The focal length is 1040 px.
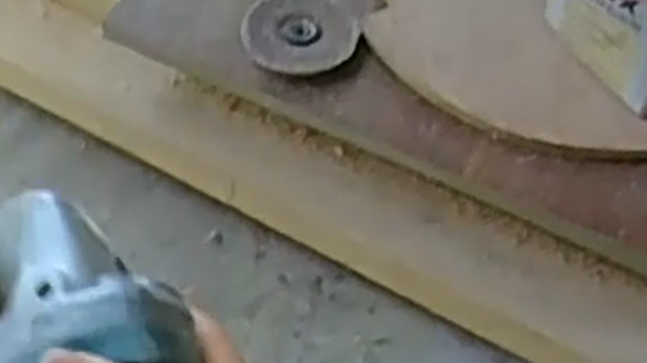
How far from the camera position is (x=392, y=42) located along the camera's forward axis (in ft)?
2.846

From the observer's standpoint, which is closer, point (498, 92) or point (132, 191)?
point (498, 92)

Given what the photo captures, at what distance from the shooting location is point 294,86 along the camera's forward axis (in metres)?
0.838

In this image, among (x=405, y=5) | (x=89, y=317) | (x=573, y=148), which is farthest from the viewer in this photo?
(x=405, y=5)

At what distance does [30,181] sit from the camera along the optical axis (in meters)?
0.972

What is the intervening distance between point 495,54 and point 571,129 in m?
0.091

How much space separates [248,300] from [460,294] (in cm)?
17.5

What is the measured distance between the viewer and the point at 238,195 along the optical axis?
89.8cm

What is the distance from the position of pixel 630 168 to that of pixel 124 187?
44.0 centimetres

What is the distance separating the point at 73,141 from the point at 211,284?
0.710 feet

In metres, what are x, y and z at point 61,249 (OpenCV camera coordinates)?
(-0.097, 0.025, 0.383)

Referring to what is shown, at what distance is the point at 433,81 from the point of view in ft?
2.774

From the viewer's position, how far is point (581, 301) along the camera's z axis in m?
0.819

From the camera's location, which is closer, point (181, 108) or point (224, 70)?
point (224, 70)

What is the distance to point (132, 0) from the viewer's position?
0.907m

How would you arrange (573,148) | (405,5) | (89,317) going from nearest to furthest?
1. (89,317)
2. (573,148)
3. (405,5)

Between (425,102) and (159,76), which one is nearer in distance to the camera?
(425,102)

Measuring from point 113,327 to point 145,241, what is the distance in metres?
0.564

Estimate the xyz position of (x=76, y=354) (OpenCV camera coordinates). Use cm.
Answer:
(-8.3, 5.8, 34.6)

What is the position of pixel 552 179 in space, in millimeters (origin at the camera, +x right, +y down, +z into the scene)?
(172, -1, 802)

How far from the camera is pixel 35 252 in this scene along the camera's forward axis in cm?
38.1

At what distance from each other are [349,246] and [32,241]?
19.67 inches

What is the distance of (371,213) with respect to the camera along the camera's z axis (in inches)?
34.18
